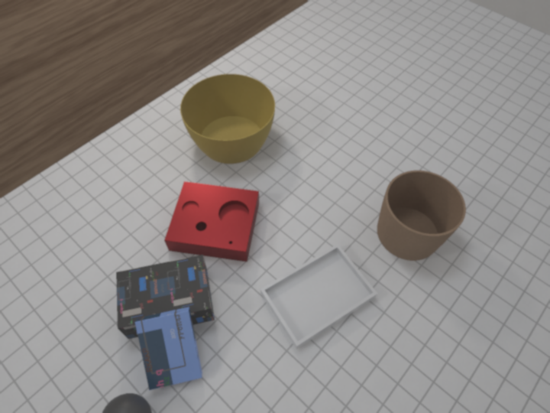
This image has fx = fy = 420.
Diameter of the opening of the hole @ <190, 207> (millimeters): 25
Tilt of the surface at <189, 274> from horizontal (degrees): 0
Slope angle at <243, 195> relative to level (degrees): 0
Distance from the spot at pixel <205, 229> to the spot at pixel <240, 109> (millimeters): 267
